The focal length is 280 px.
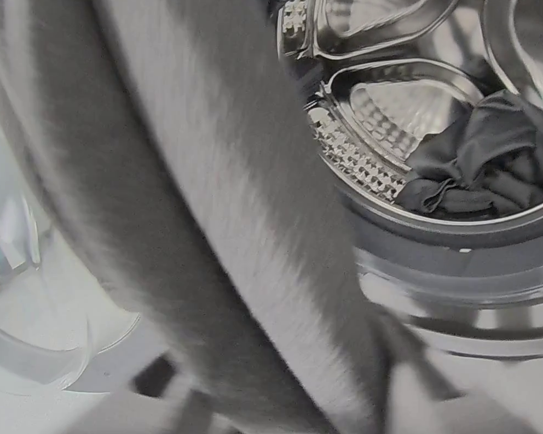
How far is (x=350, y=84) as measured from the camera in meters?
0.450

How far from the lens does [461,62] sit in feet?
0.970

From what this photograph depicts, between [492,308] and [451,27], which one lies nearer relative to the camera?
[492,308]

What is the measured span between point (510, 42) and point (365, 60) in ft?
0.745

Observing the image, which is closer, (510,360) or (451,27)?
(510,360)

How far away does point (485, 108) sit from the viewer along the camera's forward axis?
9.33 inches

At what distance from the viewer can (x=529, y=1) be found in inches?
7.83

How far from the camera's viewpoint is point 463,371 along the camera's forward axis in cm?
23.4

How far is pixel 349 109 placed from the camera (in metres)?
0.470

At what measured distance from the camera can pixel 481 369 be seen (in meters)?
0.217

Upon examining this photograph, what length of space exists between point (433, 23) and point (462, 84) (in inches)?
3.81

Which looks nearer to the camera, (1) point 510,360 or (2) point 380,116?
(1) point 510,360

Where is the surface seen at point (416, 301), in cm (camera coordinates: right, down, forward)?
(12.2, 7.7, 22.8)

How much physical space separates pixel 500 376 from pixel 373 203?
0.218 meters

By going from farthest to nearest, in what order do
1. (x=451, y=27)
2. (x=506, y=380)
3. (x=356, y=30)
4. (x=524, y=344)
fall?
(x=356, y=30), (x=451, y=27), (x=506, y=380), (x=524, y=344)

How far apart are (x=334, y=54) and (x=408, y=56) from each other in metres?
0.132

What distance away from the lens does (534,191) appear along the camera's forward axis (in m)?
0.195

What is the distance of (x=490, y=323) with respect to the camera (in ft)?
0.621

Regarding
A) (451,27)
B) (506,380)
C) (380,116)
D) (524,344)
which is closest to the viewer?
(524,344)

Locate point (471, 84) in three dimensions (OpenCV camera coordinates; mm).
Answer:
(274, -171, 304)

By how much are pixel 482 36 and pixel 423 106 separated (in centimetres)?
14.0

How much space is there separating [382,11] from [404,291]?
38.4 cm

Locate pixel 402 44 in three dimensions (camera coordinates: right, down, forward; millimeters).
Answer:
(193, -250, 341)
